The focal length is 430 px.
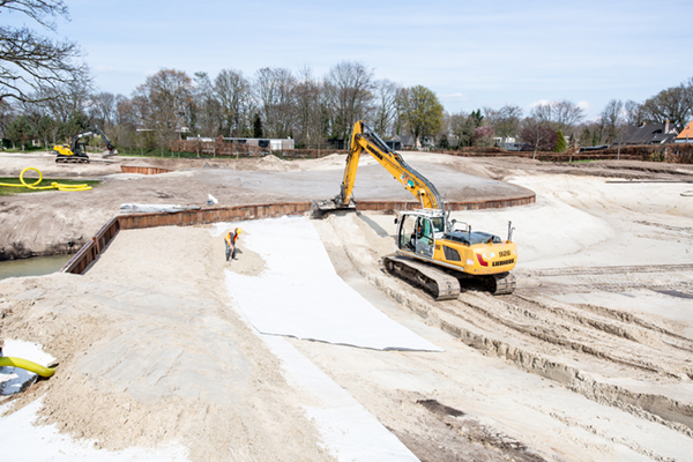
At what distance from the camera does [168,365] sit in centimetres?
583

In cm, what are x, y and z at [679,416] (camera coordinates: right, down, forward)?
(519, 289, 671)

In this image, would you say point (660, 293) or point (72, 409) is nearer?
point (72, 409)

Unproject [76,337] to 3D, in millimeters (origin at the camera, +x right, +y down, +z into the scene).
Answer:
(-3903, 1546, 6238)

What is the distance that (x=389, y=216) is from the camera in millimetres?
21297

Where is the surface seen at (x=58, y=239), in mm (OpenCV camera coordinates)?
(-11688, 351, 17484)

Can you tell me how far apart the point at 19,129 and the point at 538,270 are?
7846cm

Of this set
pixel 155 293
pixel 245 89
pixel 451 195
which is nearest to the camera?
pixel 155 293

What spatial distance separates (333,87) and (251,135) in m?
15.8

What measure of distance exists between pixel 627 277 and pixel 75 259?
17004 mm

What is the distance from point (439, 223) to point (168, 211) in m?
10.3

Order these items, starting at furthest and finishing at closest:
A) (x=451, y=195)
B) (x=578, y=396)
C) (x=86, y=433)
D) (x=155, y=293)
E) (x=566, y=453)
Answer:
(x=451, y=195)
(x=155, y=293)
(x=578, y=396)
(x=566, y=453)
(x=86, y=433)

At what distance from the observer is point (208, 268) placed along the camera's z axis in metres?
12.8

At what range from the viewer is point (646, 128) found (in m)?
65.0

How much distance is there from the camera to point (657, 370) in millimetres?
8164

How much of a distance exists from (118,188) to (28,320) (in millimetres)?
18590

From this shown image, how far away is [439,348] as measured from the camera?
9.52m

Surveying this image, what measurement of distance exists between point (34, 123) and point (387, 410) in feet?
228

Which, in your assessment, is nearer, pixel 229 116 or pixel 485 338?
pixel 485 338

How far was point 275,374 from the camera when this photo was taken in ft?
21.7

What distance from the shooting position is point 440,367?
27.8ft

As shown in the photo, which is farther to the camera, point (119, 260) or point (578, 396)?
point (119, 260)

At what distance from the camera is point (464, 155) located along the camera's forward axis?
184 ft
